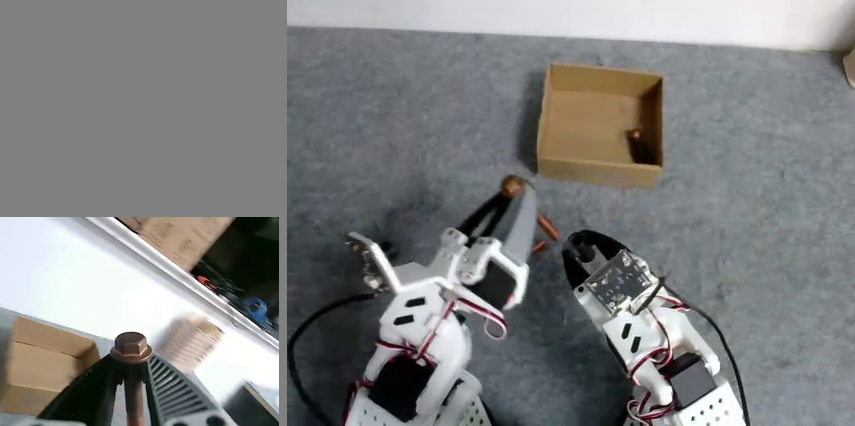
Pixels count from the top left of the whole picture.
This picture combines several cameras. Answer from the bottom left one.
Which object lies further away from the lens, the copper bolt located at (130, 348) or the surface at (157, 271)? The surface at (157, 271) is the farther one.
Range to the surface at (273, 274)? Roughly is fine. Its depth is about 52 in.
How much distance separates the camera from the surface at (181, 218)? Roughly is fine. The depth is 24 in.
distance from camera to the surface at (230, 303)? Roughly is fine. Depth: 37 in.
